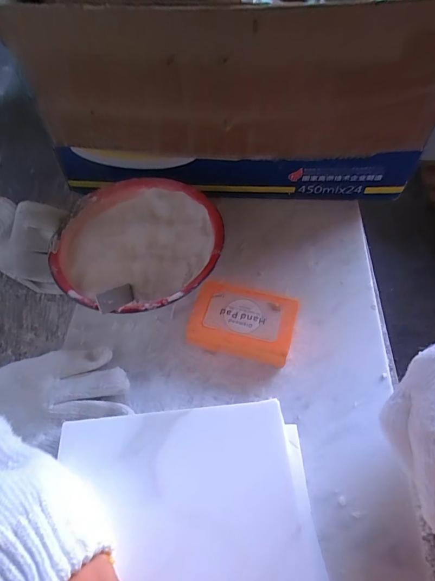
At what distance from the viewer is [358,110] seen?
32.7cm

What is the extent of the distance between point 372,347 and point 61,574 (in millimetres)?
287

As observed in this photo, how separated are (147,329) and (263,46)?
0.906ft

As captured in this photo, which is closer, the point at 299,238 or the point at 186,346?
the point at 186,346

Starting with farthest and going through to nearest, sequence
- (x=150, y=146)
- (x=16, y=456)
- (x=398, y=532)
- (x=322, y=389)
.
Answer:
(x=150, y=146), (x=322, y=389), (x=398, y=532), (x=16, y=456)

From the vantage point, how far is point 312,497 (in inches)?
10.74

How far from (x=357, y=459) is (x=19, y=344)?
0.33m

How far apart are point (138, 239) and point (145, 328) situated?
0.311 feet

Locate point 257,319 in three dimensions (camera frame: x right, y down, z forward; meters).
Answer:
(0.036, 0.026, 0.323)

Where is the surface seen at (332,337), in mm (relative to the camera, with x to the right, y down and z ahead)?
(110, 45, 344)

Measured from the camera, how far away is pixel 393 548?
251 mm

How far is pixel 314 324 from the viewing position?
349 millimetres

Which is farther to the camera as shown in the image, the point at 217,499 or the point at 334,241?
the point at 334,241

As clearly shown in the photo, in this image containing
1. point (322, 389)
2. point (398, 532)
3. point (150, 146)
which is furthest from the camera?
point (150, 146)

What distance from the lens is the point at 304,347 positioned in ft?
1.11

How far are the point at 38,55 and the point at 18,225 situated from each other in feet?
0.51

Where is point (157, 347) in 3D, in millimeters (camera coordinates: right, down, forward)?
(-57, 54, 344)

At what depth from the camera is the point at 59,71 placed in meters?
0.32

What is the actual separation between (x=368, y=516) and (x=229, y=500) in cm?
11.6

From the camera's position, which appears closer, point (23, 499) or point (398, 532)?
point (23, 499)

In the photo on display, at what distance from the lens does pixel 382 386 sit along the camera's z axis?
0.32 metres

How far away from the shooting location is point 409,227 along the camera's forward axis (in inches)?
49.01

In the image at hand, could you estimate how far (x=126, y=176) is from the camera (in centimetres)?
42.9
